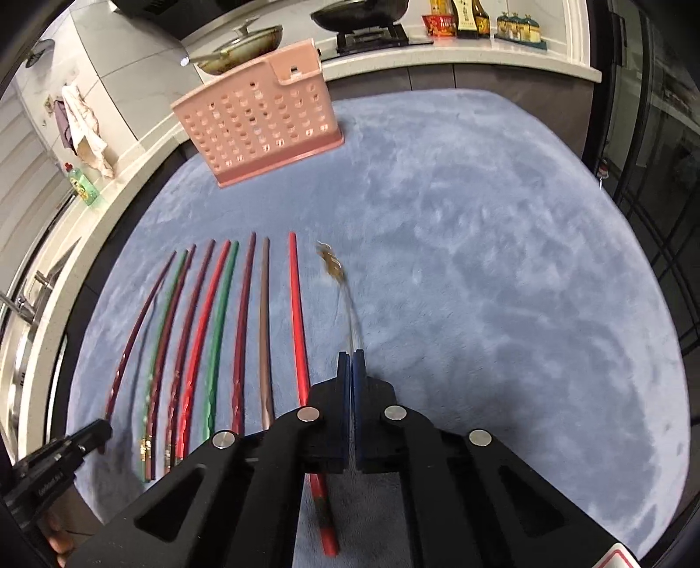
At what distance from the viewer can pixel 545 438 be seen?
0.104 metres

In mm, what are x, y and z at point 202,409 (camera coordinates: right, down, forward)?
(-107, 83, 160)

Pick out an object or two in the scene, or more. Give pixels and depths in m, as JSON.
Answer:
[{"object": "pink holder", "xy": [262, 130], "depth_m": 0.268}, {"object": "gold flower spoon", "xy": [333, 266], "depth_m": 0.197}]

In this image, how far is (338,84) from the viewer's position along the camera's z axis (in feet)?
1.720

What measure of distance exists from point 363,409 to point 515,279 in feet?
0.448

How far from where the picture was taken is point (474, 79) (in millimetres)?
484

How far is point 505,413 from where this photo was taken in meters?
0.118

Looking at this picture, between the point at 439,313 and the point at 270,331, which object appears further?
the point at 270,331

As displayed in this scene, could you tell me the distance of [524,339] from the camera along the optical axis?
0.136 m

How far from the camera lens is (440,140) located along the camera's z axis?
266mm

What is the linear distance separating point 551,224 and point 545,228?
10mm

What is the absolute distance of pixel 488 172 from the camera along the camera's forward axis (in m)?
0.219

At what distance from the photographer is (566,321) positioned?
13.3 centimetres

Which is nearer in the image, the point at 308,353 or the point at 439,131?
the point at 308,353

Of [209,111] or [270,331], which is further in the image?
[209,111]

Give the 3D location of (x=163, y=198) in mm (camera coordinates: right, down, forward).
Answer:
(-352, -178, 395)

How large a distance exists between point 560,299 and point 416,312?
0.102 m

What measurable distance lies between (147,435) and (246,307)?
144mm
